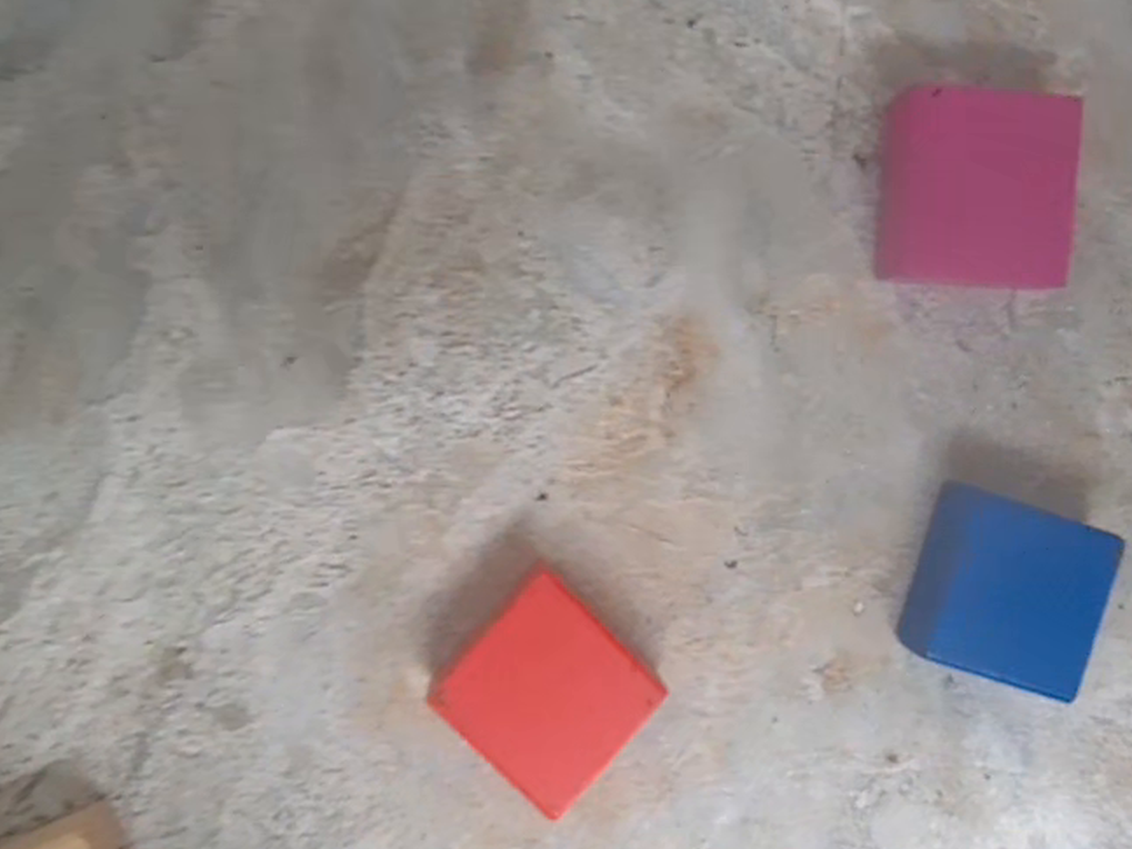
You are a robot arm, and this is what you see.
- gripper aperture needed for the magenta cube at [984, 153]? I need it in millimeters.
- 32mm.
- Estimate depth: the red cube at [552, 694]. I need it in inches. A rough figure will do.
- 8in.
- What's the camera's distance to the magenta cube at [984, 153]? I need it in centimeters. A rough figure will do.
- 20cm.
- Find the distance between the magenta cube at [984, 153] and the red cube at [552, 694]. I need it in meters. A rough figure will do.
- 0.11m.
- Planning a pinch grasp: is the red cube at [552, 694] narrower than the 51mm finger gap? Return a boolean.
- True
